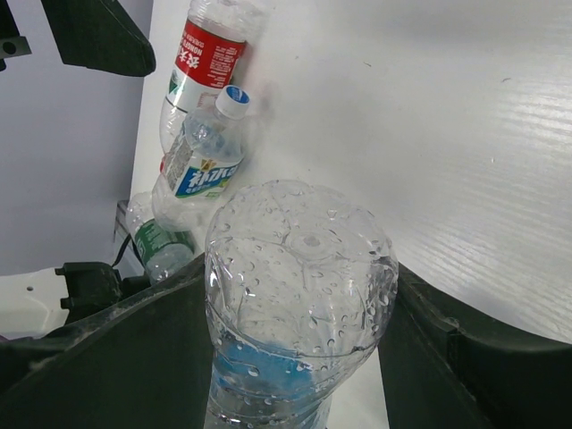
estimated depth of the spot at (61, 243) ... 760 millimeters
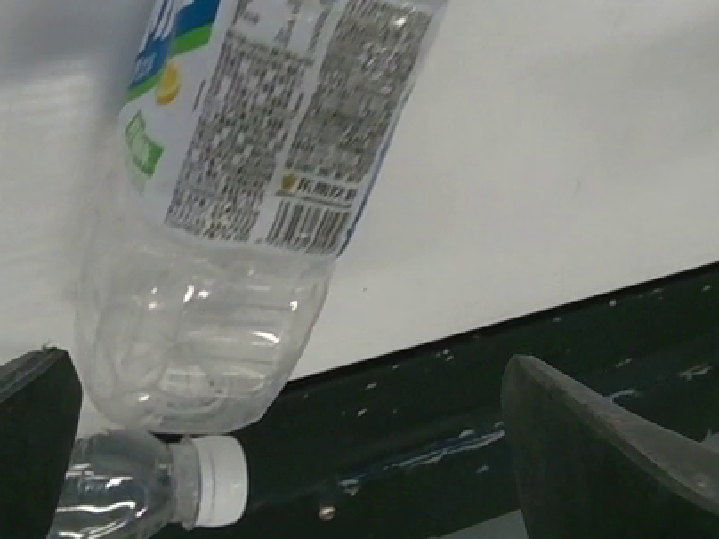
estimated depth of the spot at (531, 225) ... 318 millimeters
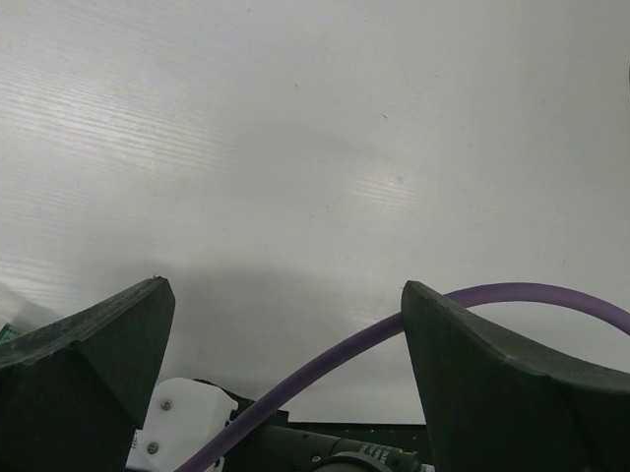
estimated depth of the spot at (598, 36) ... 510 millimeters
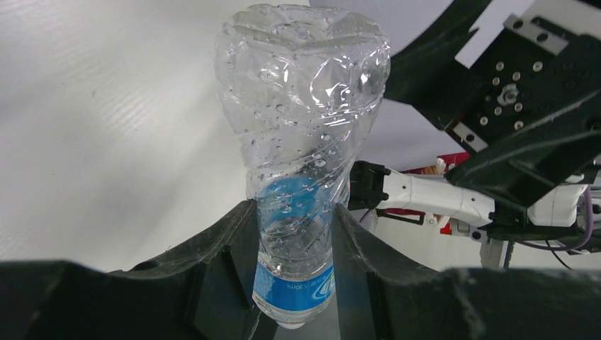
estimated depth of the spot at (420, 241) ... 2598 millimeters
